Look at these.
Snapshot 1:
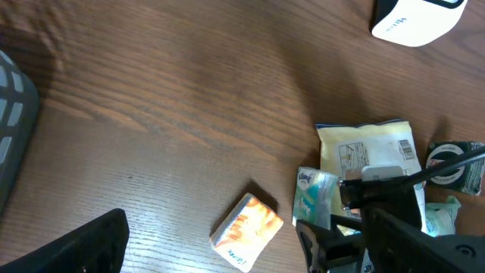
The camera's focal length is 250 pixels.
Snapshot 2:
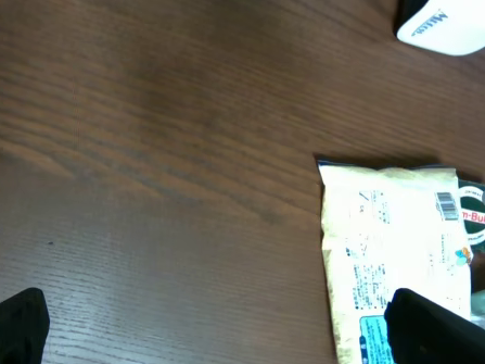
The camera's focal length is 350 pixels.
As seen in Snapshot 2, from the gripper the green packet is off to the right.
